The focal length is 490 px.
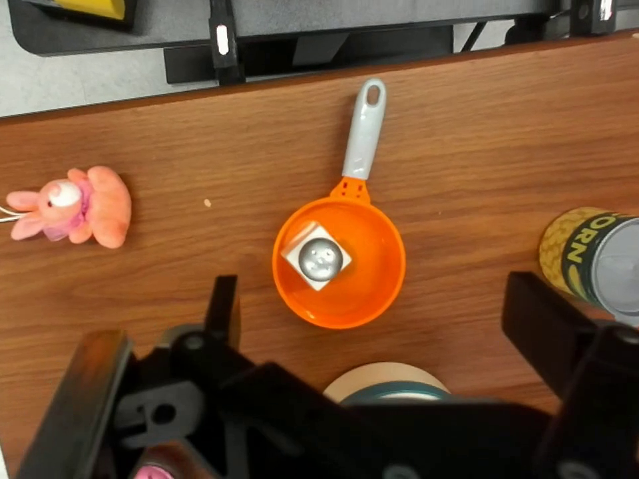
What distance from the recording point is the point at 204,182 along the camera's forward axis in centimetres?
33.9

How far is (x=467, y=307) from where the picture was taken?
0.37 meters

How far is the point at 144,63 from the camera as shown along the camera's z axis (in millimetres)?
1009

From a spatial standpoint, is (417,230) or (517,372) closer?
(417,230)

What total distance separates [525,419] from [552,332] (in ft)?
0.16

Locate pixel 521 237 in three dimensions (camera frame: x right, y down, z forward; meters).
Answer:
(0.147, -0.002, 0.368)

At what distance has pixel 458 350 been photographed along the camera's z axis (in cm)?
38.0

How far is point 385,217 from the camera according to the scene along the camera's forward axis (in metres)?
0.33

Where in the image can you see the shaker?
[320, 259]

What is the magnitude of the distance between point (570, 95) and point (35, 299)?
40.7 centimetres

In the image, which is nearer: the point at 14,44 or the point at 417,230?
the point at 417,230

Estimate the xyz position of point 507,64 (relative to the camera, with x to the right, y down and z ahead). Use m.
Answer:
(0.128, -0.120, 0.345)

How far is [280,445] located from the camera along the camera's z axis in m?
0.08

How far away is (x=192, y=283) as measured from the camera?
35.1cm

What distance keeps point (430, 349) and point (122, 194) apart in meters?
0.25

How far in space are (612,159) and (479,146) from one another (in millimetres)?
97

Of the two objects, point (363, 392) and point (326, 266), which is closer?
point (326, 266)

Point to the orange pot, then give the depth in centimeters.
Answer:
(374,273), 35.1 centimeters

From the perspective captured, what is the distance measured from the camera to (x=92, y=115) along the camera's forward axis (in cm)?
32.4
